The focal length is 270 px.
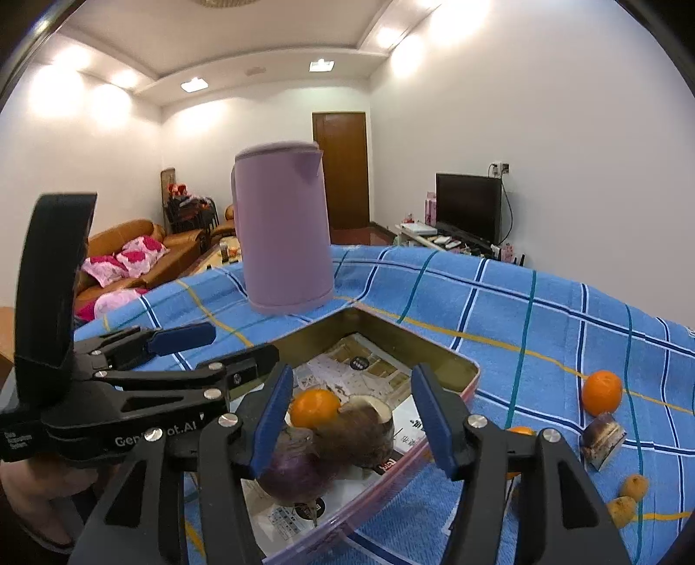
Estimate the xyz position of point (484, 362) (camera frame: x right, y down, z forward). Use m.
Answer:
(0.137, 0.064, 0.245)

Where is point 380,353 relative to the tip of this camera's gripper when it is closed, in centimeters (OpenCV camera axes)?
(2.9, 1.7, 13.5)

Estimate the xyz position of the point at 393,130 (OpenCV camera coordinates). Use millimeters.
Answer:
(564, -2217, 2958)

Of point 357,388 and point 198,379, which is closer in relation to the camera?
point 198,379

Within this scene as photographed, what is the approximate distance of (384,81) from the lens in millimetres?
2852

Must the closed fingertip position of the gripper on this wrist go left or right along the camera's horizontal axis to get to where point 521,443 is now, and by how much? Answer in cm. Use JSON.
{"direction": "right", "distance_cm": 5.2}

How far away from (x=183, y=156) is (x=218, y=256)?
9.975ft

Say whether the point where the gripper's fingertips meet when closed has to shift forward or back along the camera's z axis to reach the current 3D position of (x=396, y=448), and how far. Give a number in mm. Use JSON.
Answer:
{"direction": "forward", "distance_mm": 39}

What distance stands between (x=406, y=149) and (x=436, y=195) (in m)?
1.112

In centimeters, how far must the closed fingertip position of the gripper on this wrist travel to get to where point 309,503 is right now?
9.5

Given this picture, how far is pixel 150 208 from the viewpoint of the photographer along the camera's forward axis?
3.068 meters

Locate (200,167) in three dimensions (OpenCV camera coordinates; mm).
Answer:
(-2430, -2133, 3431)

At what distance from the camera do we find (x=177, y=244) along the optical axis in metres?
2.744

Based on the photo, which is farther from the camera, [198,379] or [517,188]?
[517,188]

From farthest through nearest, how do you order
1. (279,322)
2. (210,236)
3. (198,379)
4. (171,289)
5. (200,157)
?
(200,157) > (210,236) > (171,289) > (279,322) > (198,379)

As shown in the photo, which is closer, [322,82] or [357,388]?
[357,388]

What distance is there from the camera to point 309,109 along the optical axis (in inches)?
136.68

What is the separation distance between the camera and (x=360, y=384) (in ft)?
0.759

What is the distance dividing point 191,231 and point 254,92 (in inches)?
97.95

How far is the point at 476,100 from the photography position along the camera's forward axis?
1.419m

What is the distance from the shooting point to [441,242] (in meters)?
1.898

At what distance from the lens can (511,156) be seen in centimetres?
130.4

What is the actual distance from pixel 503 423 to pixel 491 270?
216 millimetres

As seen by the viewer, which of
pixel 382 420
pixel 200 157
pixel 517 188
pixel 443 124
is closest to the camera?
pixel 382 420

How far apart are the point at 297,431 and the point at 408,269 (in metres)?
0.289

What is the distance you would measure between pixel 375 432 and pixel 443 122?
257.5 centimetres

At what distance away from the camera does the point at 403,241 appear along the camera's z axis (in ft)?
7.989
